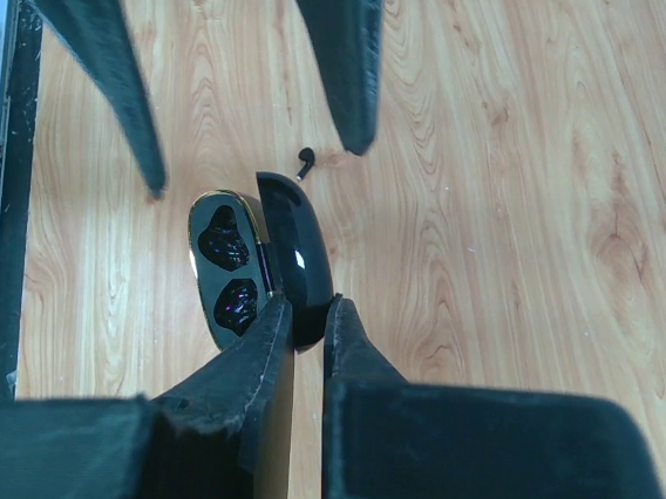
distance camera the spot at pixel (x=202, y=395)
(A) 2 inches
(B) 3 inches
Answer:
B
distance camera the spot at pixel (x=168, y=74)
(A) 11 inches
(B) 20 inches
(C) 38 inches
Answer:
B
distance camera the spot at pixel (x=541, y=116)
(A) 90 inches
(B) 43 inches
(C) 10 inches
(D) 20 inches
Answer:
D
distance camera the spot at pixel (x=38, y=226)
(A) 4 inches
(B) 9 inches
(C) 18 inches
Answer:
C
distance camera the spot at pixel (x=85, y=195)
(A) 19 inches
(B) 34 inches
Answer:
A
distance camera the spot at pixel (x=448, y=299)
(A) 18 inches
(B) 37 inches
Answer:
A
